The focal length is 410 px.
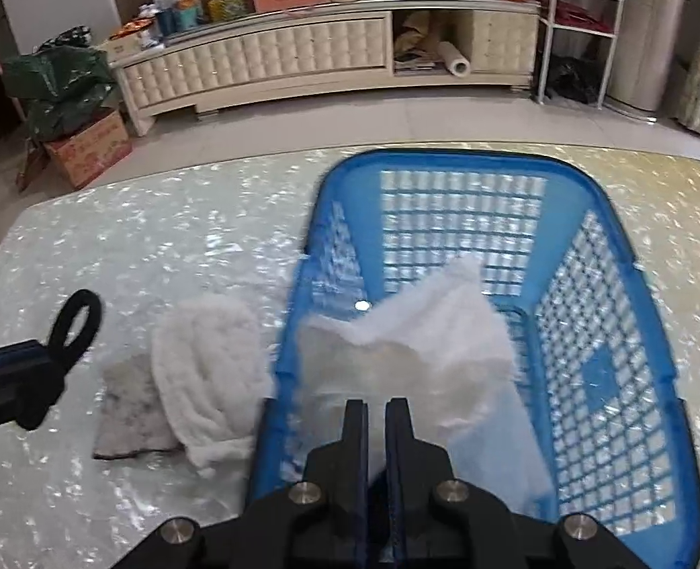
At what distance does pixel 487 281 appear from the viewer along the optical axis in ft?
0.982

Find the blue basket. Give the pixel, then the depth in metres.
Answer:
(668, 385), 0.130 metres

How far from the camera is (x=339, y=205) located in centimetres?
24.1

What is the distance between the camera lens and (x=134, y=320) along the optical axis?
14.07 inches

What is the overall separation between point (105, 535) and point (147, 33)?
1.640 m

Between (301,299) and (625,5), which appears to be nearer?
(301,299)

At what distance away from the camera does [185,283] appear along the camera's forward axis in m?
0.380

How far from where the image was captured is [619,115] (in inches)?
54.54

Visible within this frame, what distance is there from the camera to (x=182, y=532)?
5.9 centimetres

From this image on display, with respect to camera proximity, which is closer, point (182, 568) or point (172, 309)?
point (182, 568)

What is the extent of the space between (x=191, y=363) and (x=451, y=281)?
20.2 cm

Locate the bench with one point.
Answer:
(37, 486)

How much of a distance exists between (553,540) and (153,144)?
1782mm

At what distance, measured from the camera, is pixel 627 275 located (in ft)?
0.570

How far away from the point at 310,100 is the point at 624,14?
1.359 metres

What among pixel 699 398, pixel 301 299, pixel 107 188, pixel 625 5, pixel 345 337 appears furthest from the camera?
pixel 625 5

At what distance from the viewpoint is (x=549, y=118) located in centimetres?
135.4

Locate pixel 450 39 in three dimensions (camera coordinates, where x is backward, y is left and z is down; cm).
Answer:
(-154.4, -42.0, -107.8)

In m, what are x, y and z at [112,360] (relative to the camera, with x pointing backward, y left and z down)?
(-0.330, 0.219, 0.066)
